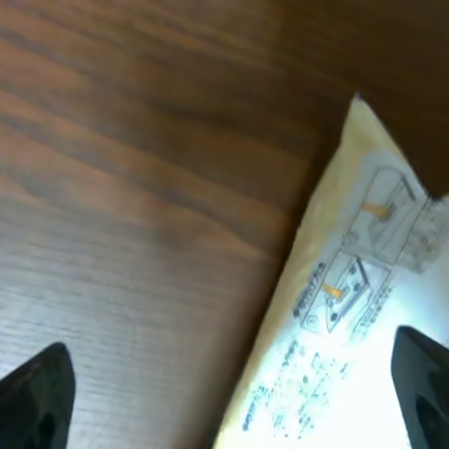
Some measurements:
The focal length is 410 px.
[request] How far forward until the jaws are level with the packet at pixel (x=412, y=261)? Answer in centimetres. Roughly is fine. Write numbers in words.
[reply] eight centimetres
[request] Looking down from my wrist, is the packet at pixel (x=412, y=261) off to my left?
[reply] no
